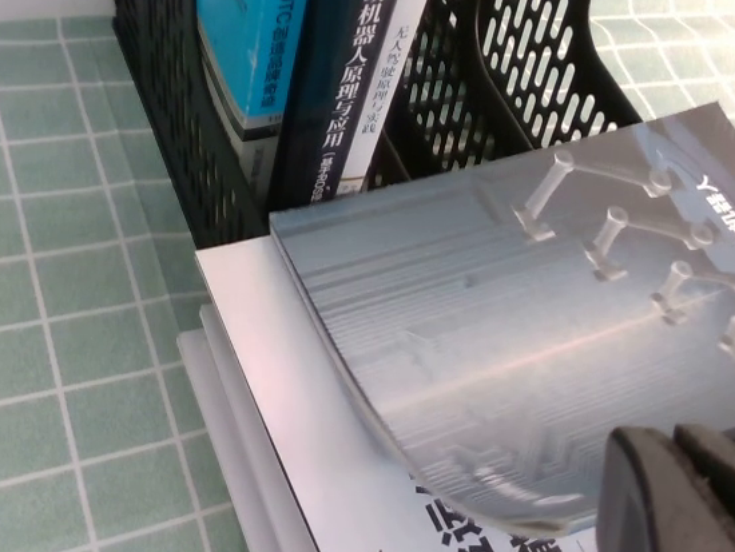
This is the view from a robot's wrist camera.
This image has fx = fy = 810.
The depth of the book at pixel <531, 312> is 32 cm.
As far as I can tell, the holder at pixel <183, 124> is 43 cm from the camera.
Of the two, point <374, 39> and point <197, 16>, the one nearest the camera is point <374, 39>.
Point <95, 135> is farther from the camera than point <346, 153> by 12 cm.
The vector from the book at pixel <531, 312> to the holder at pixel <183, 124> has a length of 22 cm.
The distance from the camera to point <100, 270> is 42 cm.
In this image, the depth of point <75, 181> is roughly 44 cm.
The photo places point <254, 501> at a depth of 34 cm.
